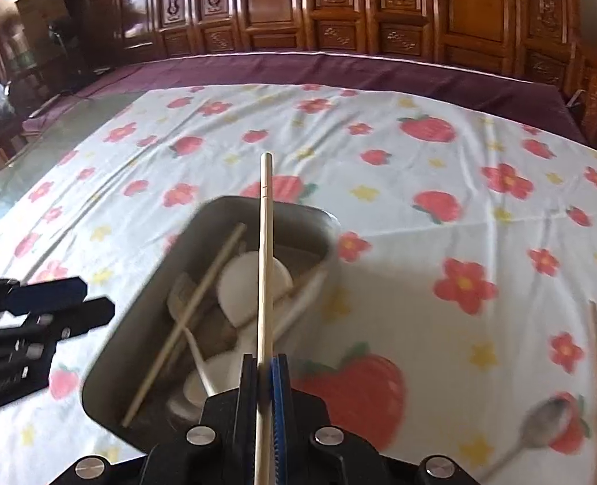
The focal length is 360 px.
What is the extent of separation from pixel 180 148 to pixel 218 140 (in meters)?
0.057

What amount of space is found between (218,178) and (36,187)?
0.369 metres

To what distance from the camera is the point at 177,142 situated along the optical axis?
498 millimetres

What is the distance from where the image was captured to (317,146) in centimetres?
43.9

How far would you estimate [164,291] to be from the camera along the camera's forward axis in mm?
259

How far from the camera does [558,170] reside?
14.94 inches

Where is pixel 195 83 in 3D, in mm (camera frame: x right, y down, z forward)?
(-309, -507, 1002)

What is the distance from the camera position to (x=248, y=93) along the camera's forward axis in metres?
0.592

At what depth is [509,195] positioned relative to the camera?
35.0 centimetres

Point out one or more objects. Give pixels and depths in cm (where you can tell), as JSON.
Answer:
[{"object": "purple cover", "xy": [381, 69], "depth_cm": 91.3}, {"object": "light wooden chopstick", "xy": [264, 294]}, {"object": "metal spoon", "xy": [534, 429], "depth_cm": 18.4}, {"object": "metal tray", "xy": [128, 352], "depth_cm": 22.6}]

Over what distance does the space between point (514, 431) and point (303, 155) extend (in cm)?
36.5

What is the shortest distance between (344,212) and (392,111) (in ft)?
0.788

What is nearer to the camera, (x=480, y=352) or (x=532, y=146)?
(x=480, y=352)

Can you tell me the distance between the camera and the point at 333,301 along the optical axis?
0.279 metres

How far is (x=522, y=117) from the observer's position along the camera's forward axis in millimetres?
698

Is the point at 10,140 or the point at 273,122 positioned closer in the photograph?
the point at 273,122

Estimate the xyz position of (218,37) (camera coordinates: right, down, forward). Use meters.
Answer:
(-0.296, -0.837, 1.235)

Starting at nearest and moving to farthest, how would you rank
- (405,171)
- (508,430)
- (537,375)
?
(508,430) < (537,375) < (405,171)
